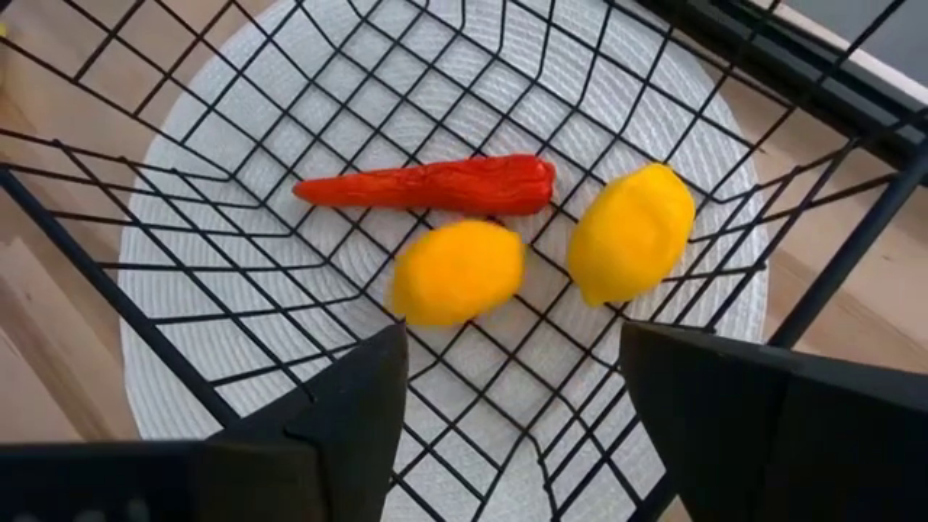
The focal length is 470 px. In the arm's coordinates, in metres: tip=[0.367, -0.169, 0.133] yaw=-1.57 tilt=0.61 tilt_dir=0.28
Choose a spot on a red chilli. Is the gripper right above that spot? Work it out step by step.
Red chilli: at (437, 184)
Spot straight below the gripper: (543, 357)
Gap right in the picture: about -0.051 m
Gap up in the picture: about 0.088 m
Picture right, in the arm's axes = (cos(yaw), sin(yaw)) = (cos(-1.57), sin(-1.57)) = (0.001, -1.000)
Picture up, in the arm's axes = (-sin(yaw), cos(yaw)) = (1.000, 0.001)
Move = gap right * picture right + gap up * picture up = -0.051 * (0.001, -1.000) + 0.088 * (1.000, 0.001) = (0.088, 0.051) m
Target = tip + move = (0.367, -0.169) + (0.088, 0.051) = (0.455, -0.118) m
Distance to move = sqrt(0.088^2 + 0.051^2) = 0.102 m
Lined up (within 0.02 m)? 0.102 >= 0.02, so no
